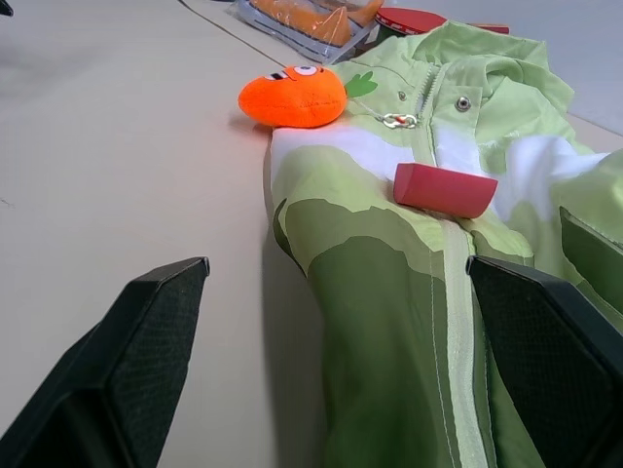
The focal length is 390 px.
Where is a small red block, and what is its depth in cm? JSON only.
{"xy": [445, 190], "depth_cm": 19.9}
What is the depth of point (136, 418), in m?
0.06
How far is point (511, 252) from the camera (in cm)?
20.2
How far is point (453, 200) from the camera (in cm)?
20.1
